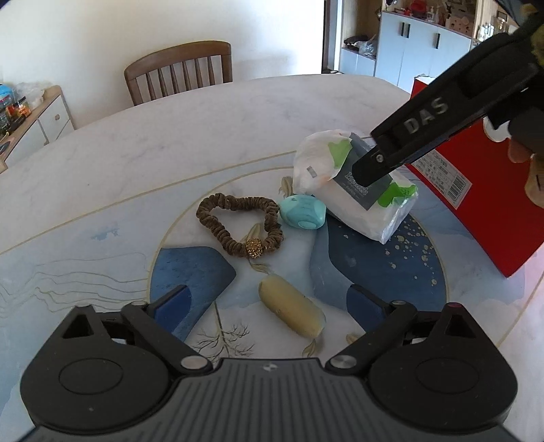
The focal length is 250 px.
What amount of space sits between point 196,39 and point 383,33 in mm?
1954

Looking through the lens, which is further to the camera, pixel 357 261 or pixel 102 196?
pixel 102 196

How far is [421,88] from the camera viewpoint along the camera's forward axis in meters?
0.208

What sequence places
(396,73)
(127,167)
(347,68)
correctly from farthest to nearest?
(347,68)
(396,73)
(127,167)

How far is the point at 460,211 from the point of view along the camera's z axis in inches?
8.54

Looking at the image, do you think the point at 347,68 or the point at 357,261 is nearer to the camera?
the point at 357,261

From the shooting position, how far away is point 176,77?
2.920ft

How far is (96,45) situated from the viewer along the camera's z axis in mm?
652

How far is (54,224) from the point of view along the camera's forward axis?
0.726 feet

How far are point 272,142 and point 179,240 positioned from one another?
170 mm

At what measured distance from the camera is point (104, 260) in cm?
19.2

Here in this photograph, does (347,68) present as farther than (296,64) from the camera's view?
Yes

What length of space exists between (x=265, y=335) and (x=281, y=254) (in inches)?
2.63

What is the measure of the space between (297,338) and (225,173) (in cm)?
18.2

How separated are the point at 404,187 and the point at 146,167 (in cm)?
27.6

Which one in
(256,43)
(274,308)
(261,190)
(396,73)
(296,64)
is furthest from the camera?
(396,73)

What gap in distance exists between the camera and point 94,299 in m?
0.167

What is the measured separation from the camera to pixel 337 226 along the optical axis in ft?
0.699

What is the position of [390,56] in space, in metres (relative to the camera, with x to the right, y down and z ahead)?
(1.143, -1.597, 1.827)

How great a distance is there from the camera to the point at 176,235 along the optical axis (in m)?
0.210

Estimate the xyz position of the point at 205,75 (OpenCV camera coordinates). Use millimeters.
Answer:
(-280, -639, 935)

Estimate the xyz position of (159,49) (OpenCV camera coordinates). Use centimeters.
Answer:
(-46.9, -74.1, 80.8)

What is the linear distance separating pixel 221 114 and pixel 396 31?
2.356 m
